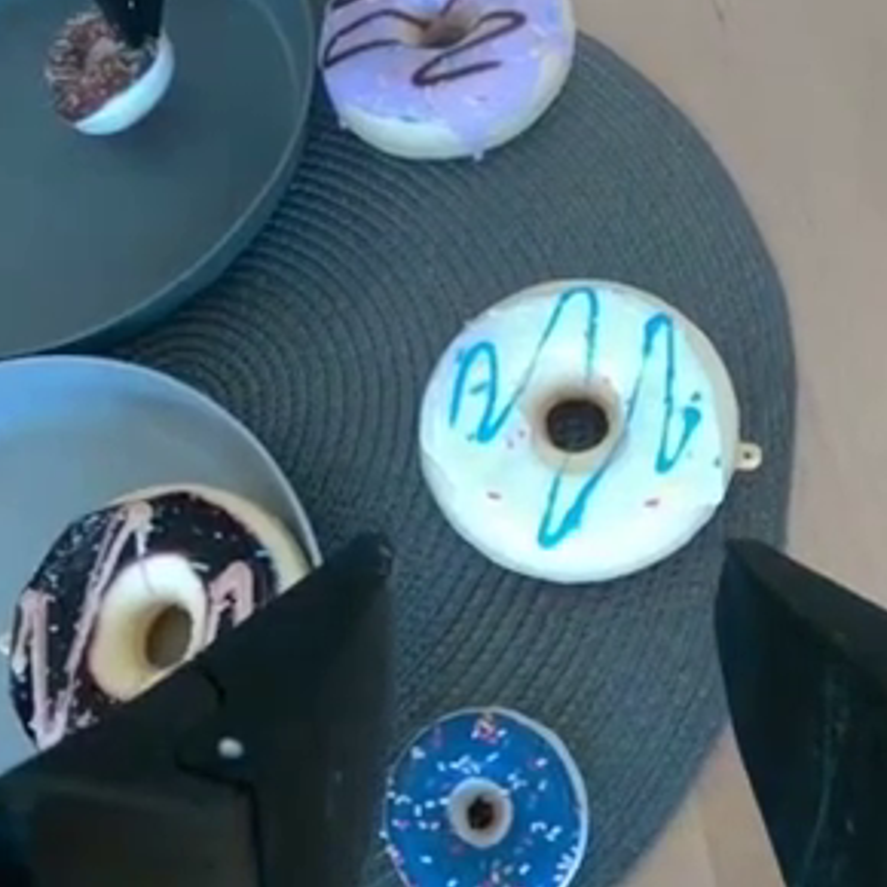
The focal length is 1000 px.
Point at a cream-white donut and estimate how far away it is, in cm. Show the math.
Location: (582, 353)
Opposite edges: (470, 539), (689, 321)
Size in pixels = sqrt((689 - 470)^2 + (539 - 321)^2) = 309 px
True size: about 8.0 cm
Depth = focal length * true size / size in pixels = 1000 * 8.0 / 309 = 25.9 cm
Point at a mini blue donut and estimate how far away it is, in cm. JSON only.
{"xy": [487, 793], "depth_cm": 23.6}
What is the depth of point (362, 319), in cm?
30.9
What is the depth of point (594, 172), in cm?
31.4
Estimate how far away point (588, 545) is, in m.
0.246
